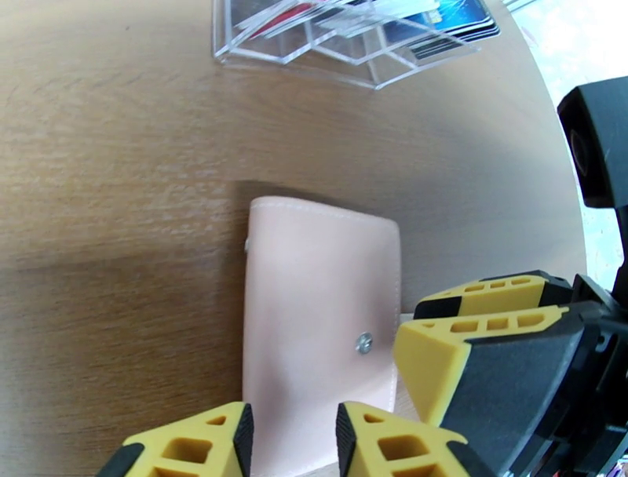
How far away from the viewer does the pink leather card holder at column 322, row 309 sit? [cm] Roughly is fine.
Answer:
12
